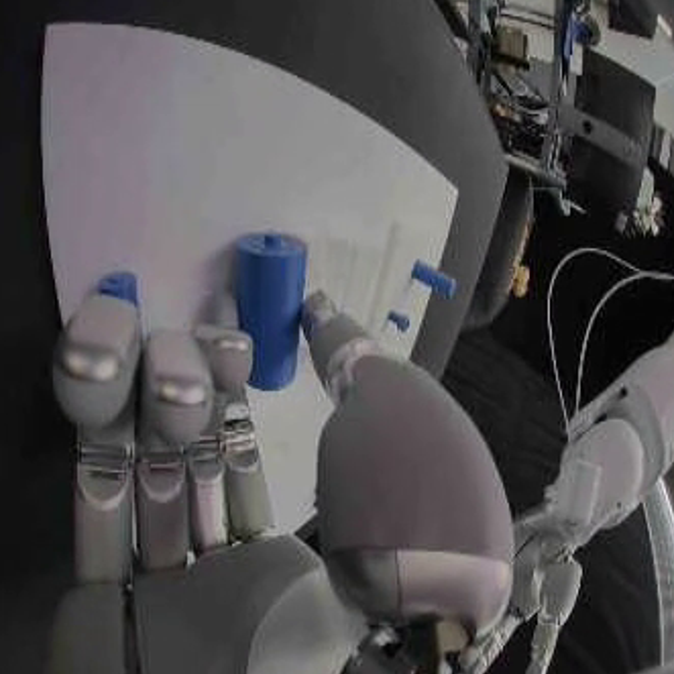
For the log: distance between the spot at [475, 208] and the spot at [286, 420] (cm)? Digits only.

41.5

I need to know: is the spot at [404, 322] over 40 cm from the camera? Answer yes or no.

No.

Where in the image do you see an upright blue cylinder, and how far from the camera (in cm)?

[271, 298], 11.5 cm

